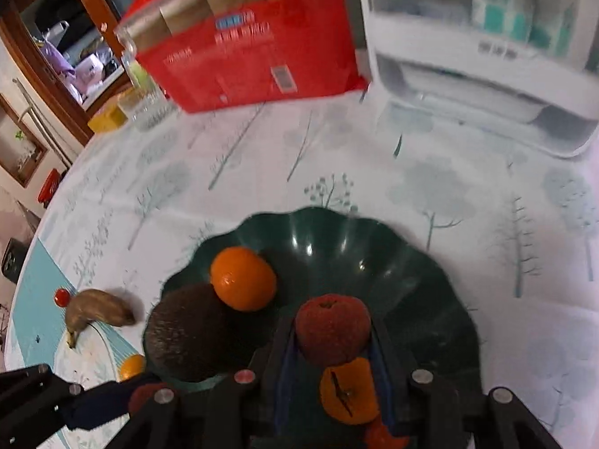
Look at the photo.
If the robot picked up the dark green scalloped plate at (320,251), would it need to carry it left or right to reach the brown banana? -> left
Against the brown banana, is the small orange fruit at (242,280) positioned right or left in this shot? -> right
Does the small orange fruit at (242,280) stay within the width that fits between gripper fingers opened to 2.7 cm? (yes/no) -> no
